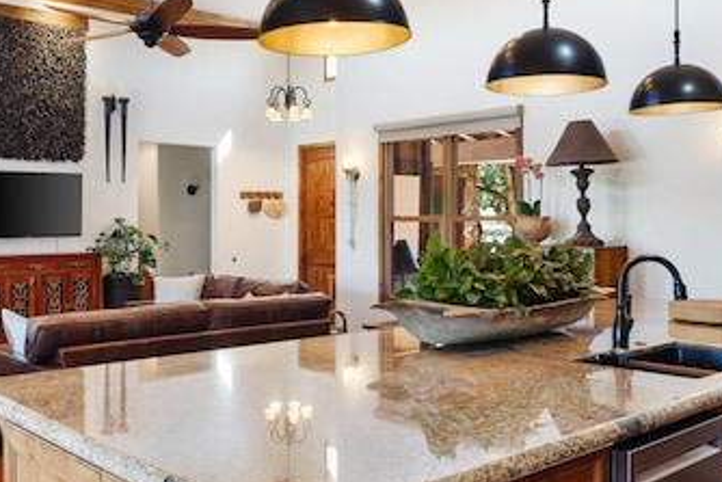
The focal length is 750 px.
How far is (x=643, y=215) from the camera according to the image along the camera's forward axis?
5.77 meters

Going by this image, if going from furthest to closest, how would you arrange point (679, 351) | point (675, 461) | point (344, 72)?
point (344, 72) > point (679, 351) > point (675, 461)

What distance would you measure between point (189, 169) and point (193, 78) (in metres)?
2.10

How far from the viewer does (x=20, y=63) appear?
24.7ft

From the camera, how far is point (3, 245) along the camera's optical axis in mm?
7457

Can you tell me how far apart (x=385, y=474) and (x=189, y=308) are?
10.7 ft

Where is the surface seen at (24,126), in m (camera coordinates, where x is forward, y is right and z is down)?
(7.55, -3.52, -1.20)

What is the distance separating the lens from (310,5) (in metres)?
2.12

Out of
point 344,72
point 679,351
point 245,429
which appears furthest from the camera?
point 344,72

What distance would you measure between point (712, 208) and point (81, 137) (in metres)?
6.14

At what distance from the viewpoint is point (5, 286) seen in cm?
709

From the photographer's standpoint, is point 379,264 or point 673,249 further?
point 379,264

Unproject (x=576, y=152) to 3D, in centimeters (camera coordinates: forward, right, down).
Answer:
(565, 157, -66)

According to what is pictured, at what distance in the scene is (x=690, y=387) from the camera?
6.90 feet

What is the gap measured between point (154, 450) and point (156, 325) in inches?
115

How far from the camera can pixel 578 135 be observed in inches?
225

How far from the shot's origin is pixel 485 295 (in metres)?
2.60

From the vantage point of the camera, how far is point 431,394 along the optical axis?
6.47 ft

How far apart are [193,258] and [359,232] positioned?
12.2 feet

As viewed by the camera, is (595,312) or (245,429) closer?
(245,429)

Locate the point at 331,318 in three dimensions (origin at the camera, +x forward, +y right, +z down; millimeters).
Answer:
(5392, -221, 557)

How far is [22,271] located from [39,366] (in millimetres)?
3858
